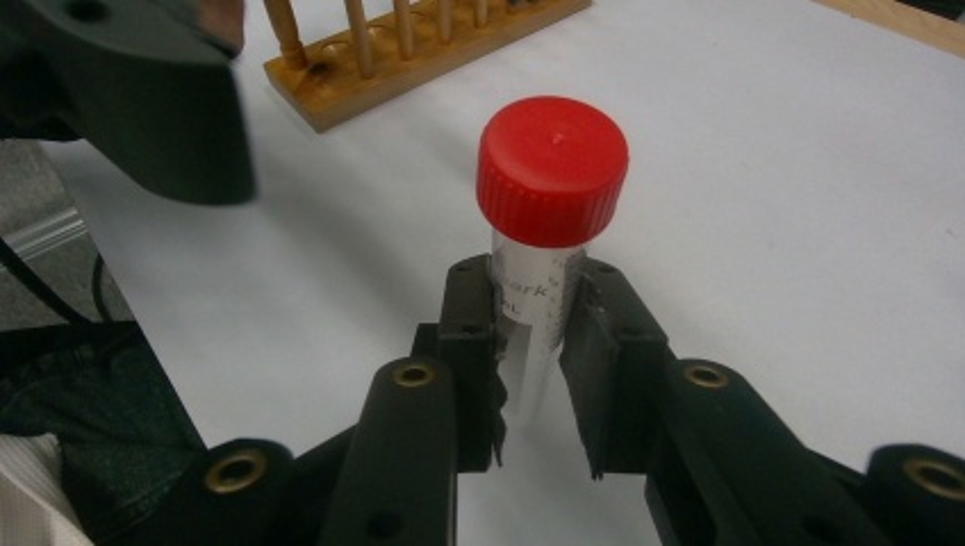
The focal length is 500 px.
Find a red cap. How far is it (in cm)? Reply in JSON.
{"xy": [554, 155], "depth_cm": 6.8}
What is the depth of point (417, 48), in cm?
32.3
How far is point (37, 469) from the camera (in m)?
0.22
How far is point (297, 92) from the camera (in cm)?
30.0
